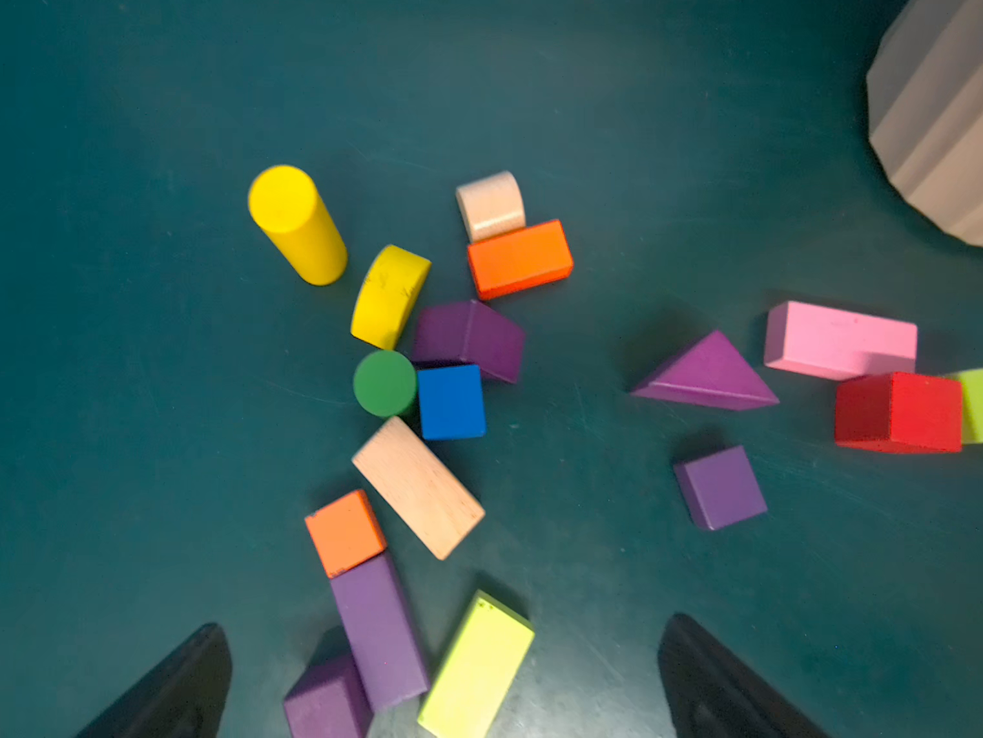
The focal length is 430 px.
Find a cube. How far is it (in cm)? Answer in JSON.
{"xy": [719, 487], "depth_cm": 20.4}
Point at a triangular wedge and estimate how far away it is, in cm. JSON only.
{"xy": [705, 375], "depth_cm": 19.7}
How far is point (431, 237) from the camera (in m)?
0.243
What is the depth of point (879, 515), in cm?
21.2
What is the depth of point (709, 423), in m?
0.222
